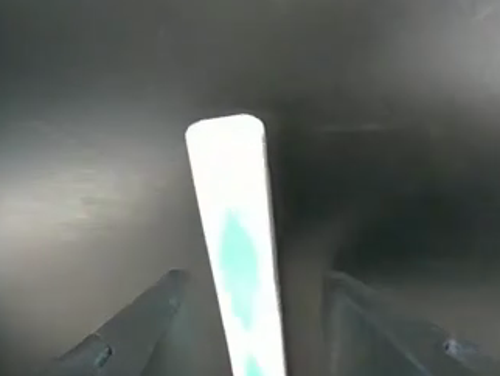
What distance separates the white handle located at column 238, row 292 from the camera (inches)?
4.5 inches
